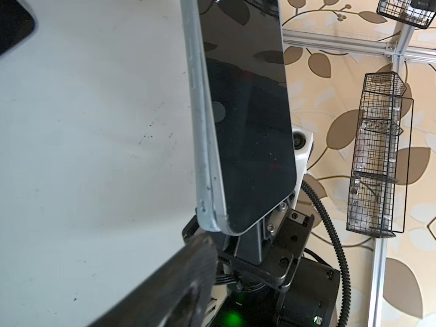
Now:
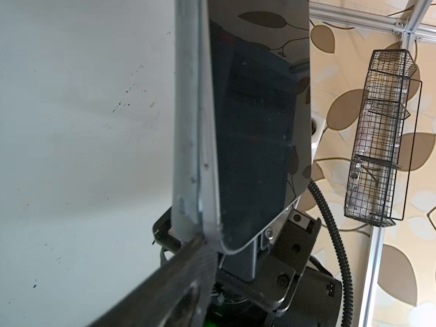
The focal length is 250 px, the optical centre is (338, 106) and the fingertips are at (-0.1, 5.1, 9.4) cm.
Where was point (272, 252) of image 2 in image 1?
[274, 242]
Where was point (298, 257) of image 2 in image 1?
[296, 245]
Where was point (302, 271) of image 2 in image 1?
[299, 255]
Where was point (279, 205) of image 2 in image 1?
[272, 201]
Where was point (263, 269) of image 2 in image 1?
[268, 255]
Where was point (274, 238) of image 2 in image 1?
[275, 231]
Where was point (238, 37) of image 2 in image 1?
[253, 73]
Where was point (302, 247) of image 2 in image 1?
[299, 237]
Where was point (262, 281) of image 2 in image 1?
[267, 264]
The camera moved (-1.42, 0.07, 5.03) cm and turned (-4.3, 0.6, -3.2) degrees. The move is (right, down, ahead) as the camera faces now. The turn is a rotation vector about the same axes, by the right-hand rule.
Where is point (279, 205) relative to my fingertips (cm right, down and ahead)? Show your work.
Same point in image 1: (272, 201)
Lens distortion: small, but non-square pixels can throw off triangulation
Depth by eye ≈ 13.0 cm
Right of the camera ≈ -3.1 cm
Down from the camera ≈ 4.8 cm
From the fingertips = (right, down, depth) − fingertips = (-3.1, 4.8, 13.0) − (-0.1, 5.1, 9.4) = (-3.0, -0.3, 3.6) cm
Between the fingers? no
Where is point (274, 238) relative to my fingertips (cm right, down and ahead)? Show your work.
Same point in image 1: (275, 231)
Lens distortion: small, but non-square pixels can throw off triangulation
Depth by eye ≈ 16.7 cm
Right of the camera ≈ -4.3 cm
Down from the camera ≈ 8.2 cm
From the fingertips = (right, down, depth) − fingertips = (-4.3, 8.2, 16.7) − (-0.1, 5.1, 9.4) = (-4.2, 3.1, 7.3) cm
Between the fingers? no
